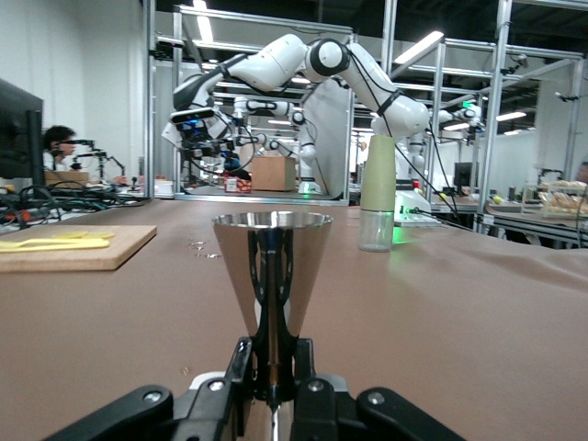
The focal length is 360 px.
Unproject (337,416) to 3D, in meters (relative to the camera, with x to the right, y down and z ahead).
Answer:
(0.012, 0.058, 0.107)

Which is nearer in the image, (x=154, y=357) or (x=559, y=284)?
(x=154, y=357)

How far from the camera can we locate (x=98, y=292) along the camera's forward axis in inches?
16.09

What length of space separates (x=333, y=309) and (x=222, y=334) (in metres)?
0.13

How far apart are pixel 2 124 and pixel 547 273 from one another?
4.996 ft

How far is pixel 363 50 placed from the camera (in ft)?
3.38

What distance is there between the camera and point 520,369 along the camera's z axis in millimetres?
276

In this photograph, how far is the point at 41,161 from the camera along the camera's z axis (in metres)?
1.23

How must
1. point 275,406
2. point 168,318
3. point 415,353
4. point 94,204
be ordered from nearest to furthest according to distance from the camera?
1. point 275,406
2. point 415,353
3. point 168,318
4. point 94,204

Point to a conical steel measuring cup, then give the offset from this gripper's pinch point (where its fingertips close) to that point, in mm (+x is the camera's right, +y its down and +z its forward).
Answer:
(272, 266), offset (2, -47, -39)

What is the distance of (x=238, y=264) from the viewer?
13.0 cm

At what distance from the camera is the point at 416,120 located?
1.04 meters

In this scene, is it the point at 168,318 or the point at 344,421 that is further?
the point at 168,318

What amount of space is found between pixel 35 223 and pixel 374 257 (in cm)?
87.0

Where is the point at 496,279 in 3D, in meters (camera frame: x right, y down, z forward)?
(0.304, 0.084, 0.539)

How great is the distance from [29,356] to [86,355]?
40mm

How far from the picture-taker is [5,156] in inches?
45.68

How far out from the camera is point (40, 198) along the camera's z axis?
1.20 meters
